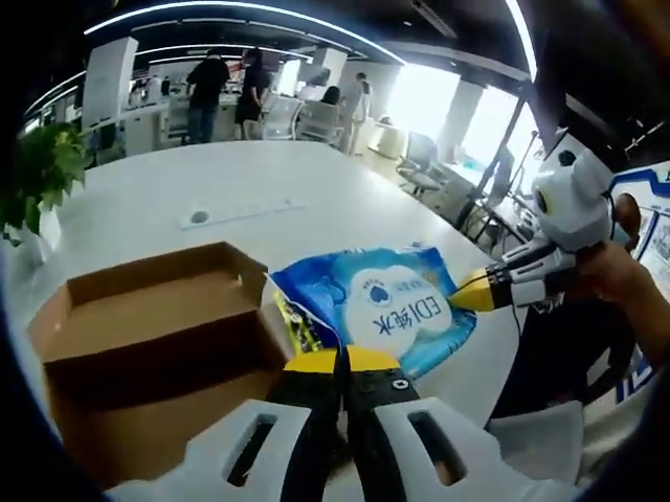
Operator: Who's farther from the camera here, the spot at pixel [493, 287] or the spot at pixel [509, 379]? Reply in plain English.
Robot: Looks like the spot at pixel [509, 379].
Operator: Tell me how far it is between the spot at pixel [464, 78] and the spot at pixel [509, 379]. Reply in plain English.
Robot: approx 5.287 meters
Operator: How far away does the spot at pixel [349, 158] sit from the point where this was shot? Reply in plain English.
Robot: It's roughly 0.962 meters from the lens.
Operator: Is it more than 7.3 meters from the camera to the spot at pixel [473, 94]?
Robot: No
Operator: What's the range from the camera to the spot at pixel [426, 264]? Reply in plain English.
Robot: 0.211 meters.
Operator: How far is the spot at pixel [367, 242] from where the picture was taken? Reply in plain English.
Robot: The depth is 0.471 meters.
